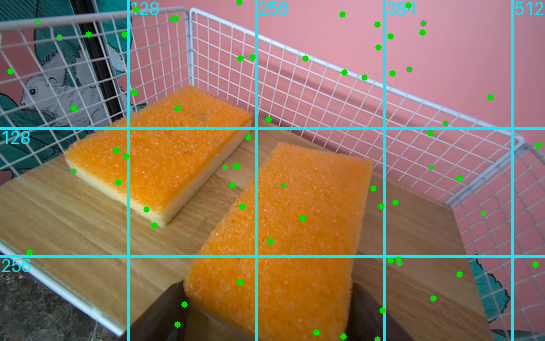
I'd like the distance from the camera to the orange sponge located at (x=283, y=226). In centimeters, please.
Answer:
10.5 centimetres.
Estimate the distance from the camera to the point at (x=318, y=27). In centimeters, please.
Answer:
31.4 centimetres.
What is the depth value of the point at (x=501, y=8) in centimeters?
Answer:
23.7 centimetres.
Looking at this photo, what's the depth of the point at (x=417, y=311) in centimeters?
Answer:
12.2 centimetres.
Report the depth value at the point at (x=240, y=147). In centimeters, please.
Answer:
18.1 centimetres.
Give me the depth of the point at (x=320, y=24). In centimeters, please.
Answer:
31.1 centimetres.
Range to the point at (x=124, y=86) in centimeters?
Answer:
56.9 centimetres.
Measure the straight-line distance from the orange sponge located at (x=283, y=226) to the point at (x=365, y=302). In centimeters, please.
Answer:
4.5 centimetres.
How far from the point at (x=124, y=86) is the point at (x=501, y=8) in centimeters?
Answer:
74.3 centimetres.
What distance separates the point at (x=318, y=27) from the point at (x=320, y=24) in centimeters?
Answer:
0.5 centimetres.
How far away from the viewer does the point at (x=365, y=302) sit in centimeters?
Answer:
7.9 centimetres.
